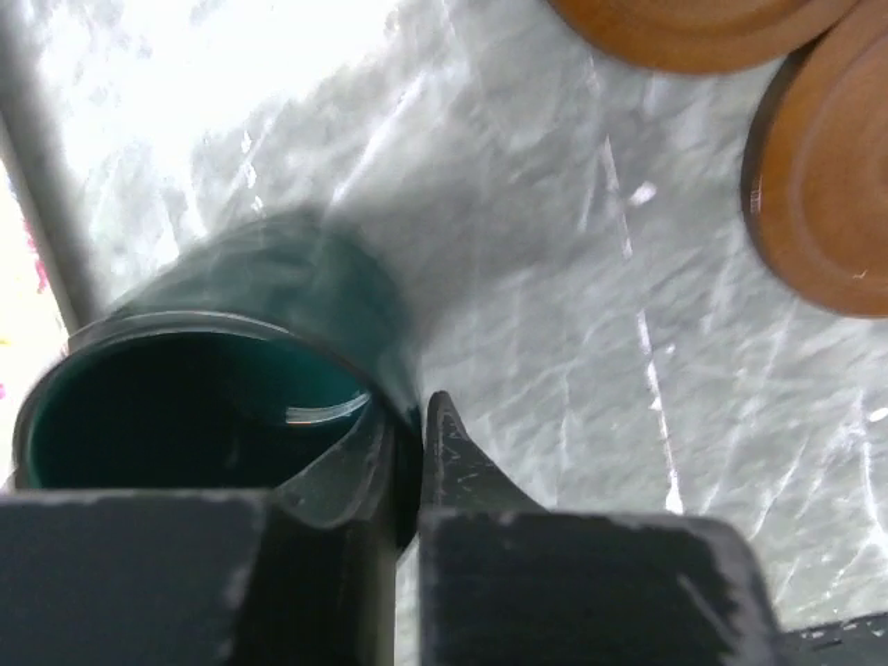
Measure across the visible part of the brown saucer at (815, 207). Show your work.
Physical span ≈ 8.2 cm
Opposite edges: (816, 46), (816, 303)
Span in the image = 303 − 46 = 257 px
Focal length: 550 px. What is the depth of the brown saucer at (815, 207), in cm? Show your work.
Distance = focal length × physical span ÷ span in the image = 550 × 8.2 ÷ 257 = 17.5 cm
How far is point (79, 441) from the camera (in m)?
0.13
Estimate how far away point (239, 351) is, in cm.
17.2
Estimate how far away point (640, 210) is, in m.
0.18
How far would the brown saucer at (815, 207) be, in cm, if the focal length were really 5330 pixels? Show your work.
Distance = focal length × physical span ÷ span in the image = 5330 × 8.2 ÷ 257 = 170.1 cm
